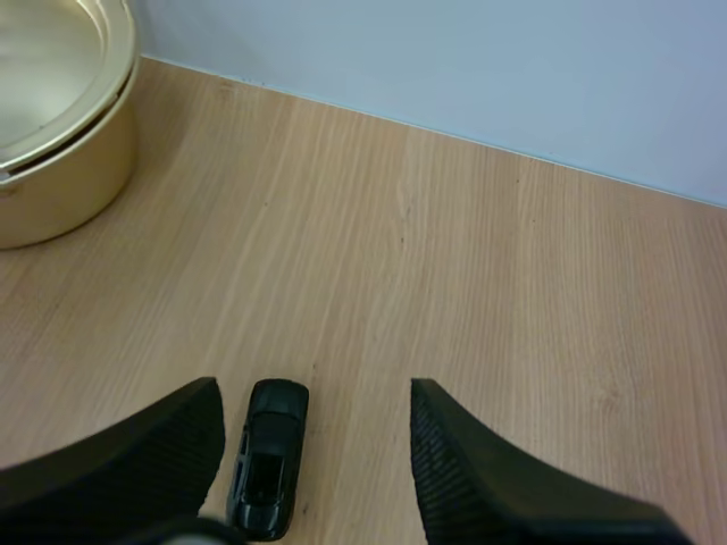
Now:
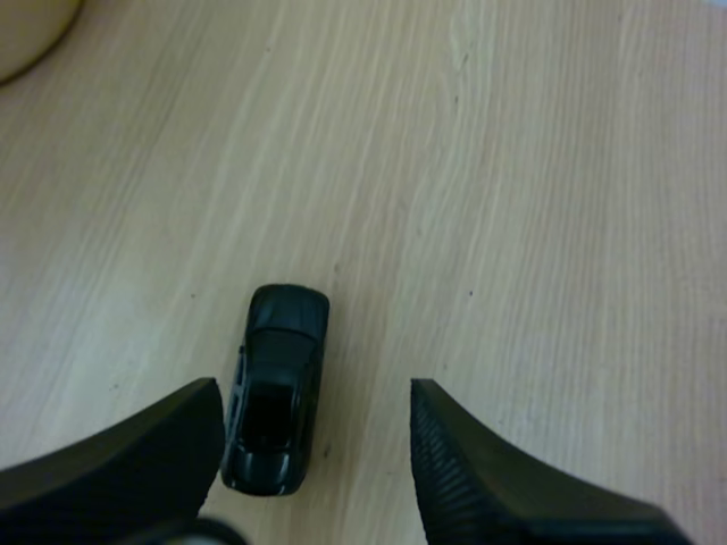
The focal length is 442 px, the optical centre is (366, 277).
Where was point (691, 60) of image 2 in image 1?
[568, 211]
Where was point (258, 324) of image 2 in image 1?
[257, 408]
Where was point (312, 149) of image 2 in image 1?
[297, 277]
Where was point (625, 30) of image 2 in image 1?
[521, 189]
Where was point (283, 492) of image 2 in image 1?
[273, 536]
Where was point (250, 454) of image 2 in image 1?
[249, 506]
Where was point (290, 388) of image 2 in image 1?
[280, 457]
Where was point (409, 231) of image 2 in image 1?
[368, 337]
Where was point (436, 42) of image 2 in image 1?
[387, 199]
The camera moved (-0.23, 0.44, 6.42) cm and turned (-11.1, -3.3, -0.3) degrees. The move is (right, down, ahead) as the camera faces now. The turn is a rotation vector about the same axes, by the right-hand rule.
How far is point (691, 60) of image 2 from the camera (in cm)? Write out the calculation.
Match in image 1: (568, 211)
Lens distortion: small
Corrected for the turn = (568, 211) rotated by (11.1, 3.3, 0.3) degrees = (612, 117)
Disparity in x = 612 − 691 = -79 px
Pixels from centre = 612 − 366 = 246 px
Depth = (focal length × move right − pixels from centre × move ahead) / disparity = (442 × (-0.23) − 246 × 6.42) / (-79) = (-101.66 − 1579.32) / (-79) = -1680.98 / (-79) = 21.3 cm
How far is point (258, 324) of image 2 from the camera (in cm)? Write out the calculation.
Match in image 1: (257, 408)
Lens distortion: small
Corrected for the turn = (257, 408) rotated by (11.1, 3.3, 0.3) degrees = (287, 317)
Disparity in x = 287 − 258 = 29 px
Pixels from centre = 287 − 366 = -79 px
Depth = (focal length × move right − pixels from centre × move ahead) / disparity = (442 × (-0.23) − (-79) × 6.42) / 29 = (-101.66 − (-507.18)) / 29 = 405.52 / 29 = 14.0 cm
